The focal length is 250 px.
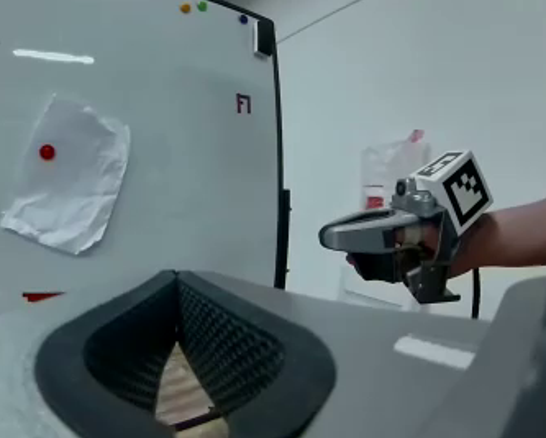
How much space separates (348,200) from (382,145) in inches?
18.00

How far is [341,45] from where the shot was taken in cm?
128.3

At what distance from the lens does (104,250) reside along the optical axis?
450mm

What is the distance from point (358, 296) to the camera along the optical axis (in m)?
1.09

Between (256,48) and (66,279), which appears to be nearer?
(66,279)

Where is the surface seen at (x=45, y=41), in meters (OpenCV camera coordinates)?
(-0.447, -0.355, 0.271)

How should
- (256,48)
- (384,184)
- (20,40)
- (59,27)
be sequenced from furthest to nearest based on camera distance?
(384,184) → (256,48) → (59,27) → (20,40)

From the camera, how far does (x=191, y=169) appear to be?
56.6 cm

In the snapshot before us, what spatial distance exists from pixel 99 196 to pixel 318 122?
1.36m

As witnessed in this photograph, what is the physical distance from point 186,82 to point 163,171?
0.778ft

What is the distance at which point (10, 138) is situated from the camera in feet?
0.90

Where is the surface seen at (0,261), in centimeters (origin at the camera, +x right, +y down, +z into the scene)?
(-50.2, 12.7, 30.2)

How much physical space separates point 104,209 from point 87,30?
416 mm

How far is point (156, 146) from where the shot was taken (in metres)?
0.50

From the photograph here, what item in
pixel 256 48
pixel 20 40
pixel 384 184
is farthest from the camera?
pixel 384 184

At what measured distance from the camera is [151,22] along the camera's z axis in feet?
1.41

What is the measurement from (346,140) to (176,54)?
1.11m

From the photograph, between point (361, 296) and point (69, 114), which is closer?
point (69, 114)

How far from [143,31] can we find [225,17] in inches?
11.12

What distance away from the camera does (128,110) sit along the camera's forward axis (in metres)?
0.43

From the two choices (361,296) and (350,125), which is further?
(350,125)

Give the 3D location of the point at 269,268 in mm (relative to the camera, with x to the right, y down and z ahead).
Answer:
(-7, 150, 801)

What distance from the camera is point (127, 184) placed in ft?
1.51
